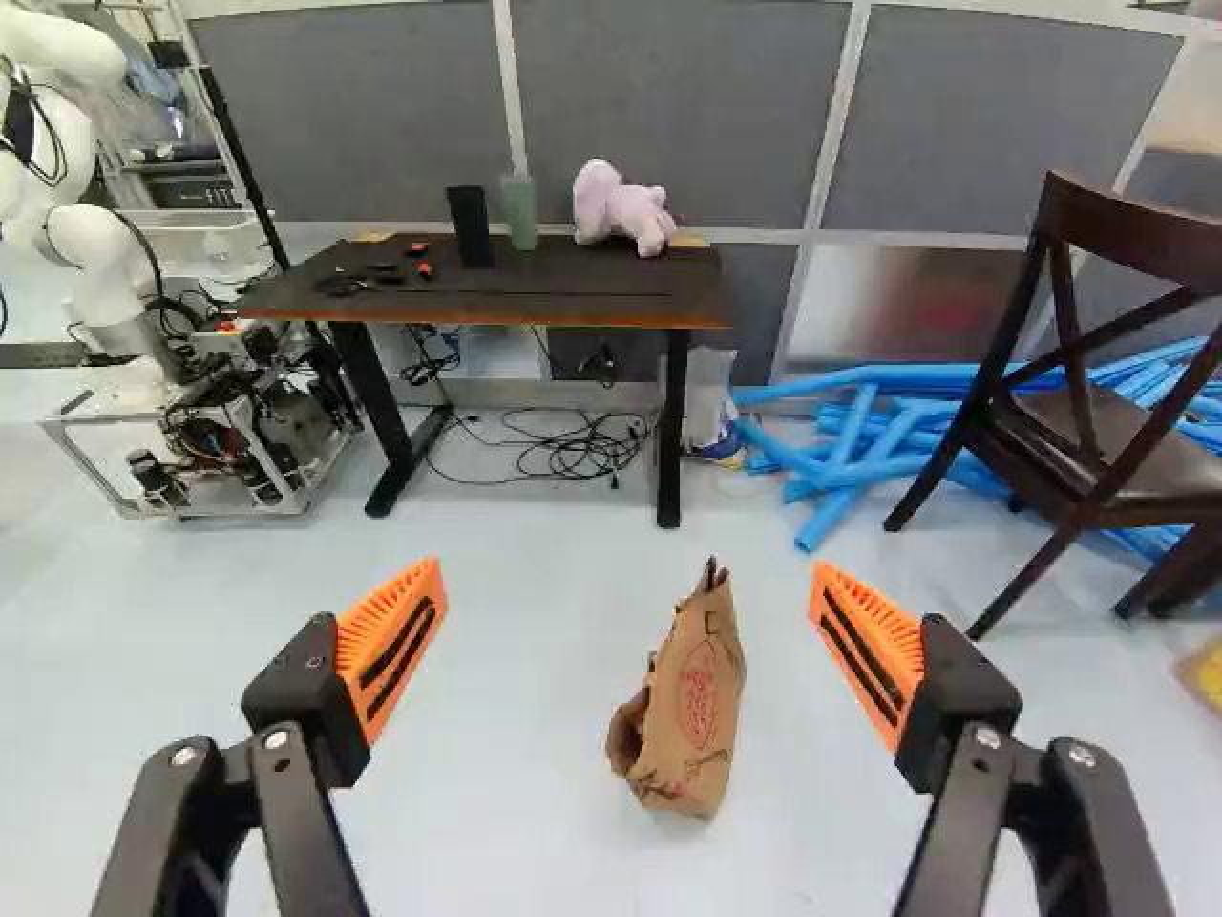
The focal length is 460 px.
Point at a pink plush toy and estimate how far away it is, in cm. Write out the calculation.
Position in the image: (608, 205)
Edge pixels: (573, 198), (672, 219)
Span in the image = sqrt((672 - 573)^2 + (219 - 198)^2) = 101 px
Actual span ≈ 28.1 cm
Distance = focal length * actual span / span in the image = 460 * 28.1 / 101 = 128.0 cm
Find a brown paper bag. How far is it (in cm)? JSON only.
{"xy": [673, 734], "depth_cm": 71.4}
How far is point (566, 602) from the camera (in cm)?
117.6
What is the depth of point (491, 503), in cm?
145.0
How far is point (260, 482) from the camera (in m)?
1.292
